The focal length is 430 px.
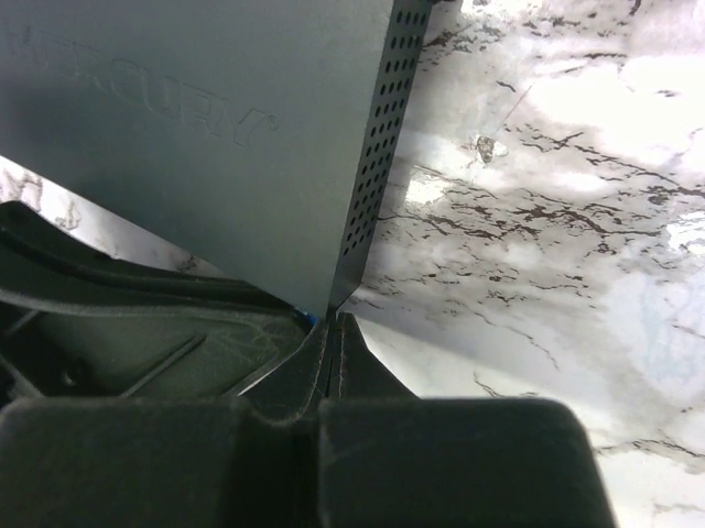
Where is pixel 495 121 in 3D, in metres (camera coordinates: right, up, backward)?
(0.035, 0.037, -0.109)

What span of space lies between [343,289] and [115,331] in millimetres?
79

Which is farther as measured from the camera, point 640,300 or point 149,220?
point 149,220

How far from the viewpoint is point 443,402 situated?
0.034m

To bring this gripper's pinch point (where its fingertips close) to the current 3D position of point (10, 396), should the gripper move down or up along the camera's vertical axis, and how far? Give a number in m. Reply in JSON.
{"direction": "down", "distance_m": 0.023}

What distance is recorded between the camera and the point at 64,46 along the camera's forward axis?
0.448 feet

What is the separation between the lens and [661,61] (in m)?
0.089

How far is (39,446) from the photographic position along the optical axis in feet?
0.104

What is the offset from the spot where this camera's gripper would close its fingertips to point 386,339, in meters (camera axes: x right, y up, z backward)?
(0.017, -0.007, -0.009)

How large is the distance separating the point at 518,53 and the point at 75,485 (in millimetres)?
112

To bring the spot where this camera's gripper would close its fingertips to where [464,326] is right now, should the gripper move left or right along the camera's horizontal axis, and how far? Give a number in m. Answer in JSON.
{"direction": "right", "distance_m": 0.041}

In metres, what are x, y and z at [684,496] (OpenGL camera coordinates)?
(0.100, -0.070, -0.130)

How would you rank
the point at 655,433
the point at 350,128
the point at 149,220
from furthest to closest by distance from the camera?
the point at 149,220 > the point at 655,433 > the point at 350,128

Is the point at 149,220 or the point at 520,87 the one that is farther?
the point at 149,220

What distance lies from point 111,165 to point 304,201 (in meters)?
0.080

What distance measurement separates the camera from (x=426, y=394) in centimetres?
16.0

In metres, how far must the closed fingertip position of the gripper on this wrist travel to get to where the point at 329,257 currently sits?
0.034

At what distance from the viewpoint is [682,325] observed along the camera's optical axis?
0.110m

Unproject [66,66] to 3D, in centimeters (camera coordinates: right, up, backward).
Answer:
(-9.5, 6.5, -14.0)

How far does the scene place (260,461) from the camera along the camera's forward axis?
44 millimetres

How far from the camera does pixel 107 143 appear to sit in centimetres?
14.6

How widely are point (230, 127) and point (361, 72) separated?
0.042 m

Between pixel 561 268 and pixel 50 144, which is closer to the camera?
pixel 561 268

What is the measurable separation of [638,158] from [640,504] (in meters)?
0.113

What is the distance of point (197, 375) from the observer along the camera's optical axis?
0.151m

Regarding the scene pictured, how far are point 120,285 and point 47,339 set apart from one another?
0.029 metres

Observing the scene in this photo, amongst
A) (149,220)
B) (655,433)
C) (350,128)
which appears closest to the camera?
(350,128)
